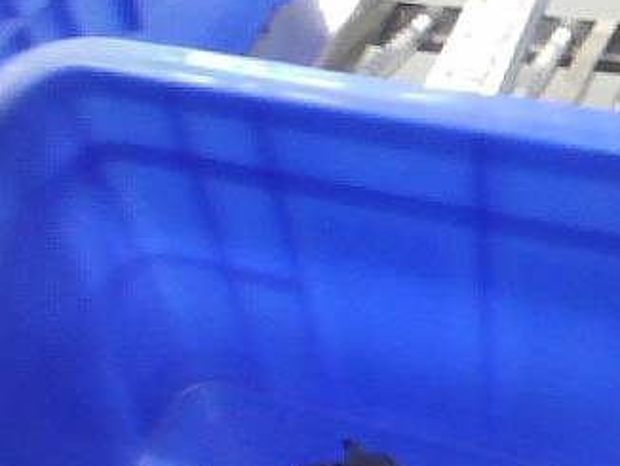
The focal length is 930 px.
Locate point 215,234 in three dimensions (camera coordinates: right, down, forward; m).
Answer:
(-0.031, 0.001, 0.311)

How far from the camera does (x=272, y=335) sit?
0.341 metres

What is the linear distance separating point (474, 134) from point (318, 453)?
16.5 centimetres

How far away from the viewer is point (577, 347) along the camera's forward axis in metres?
0.280

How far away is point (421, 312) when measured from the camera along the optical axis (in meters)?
0.297

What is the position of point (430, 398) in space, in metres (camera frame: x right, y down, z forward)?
(0.043, 0.059, 0.330)

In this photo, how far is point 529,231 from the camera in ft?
0.827

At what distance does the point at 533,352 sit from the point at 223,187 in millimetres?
109

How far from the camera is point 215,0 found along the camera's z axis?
0.489m

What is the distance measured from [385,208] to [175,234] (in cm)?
8.4

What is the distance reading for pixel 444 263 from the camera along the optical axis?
0.275 meters

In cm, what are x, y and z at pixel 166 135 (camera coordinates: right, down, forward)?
(-4.3, -2.9, 28.4)

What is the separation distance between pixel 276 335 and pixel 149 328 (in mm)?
49

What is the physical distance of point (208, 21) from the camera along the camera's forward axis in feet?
1.589

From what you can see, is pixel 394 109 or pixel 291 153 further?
pixel 291 153

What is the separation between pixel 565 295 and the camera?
26.5cm

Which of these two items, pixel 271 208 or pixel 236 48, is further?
pixel 236 48

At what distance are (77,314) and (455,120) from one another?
149 mm

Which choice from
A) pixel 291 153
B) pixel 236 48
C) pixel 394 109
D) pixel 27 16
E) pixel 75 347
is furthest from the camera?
pixel 236 48

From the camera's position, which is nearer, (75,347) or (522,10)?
(75,347)

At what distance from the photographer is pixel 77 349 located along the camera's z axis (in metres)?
0.318

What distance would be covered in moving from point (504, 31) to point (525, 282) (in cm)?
31.6

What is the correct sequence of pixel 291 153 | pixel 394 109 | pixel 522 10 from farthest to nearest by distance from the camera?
1. pixel 522 10
2. pixel 291 153
3. pixel 394 109
